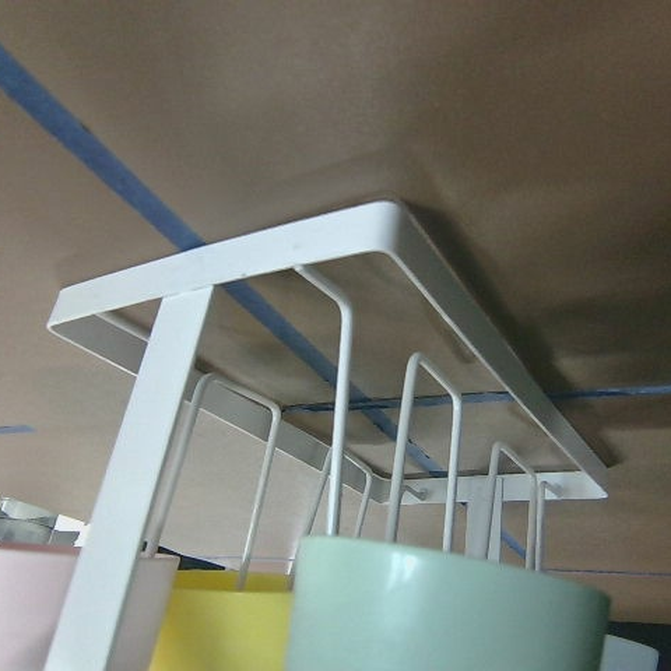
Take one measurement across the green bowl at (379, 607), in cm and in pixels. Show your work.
True size ~ 6.7 cm
Edge pixels: (294, 603), (607, 603)
Size in pixels = 607 - 294 = 313 px
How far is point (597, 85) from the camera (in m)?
0.125
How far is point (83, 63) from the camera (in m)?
0.133
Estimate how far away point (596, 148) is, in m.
0.139
